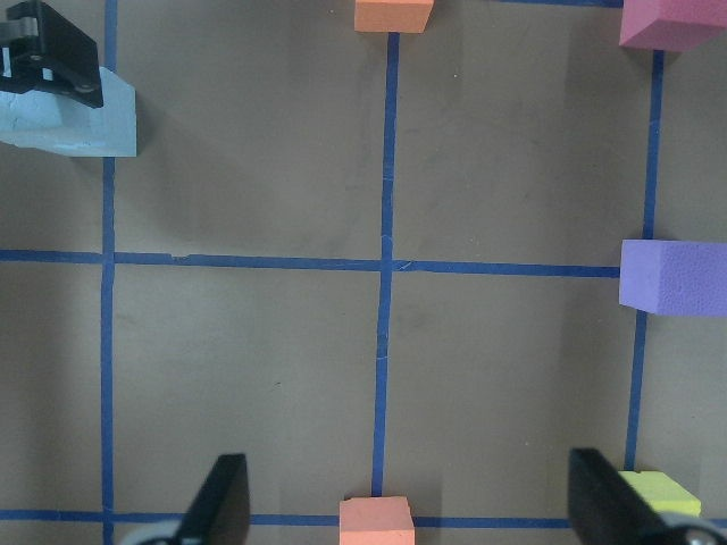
sideways move to the purple cube at (x=670, y=277): right: 9 in
finger-to-orange cube at (x=372, y=521) gap: 13 in
closer to fingertips, the blue block at (x=53, y=124) vs the magenta cube at (x=673, y=25): the blue block
forward end effector travel left to the purple cube at (x=670, y=277): 10 in
the purple cube at (x=670, y=277) vert. offset from the tool axis, wrist cam: up: 1 in
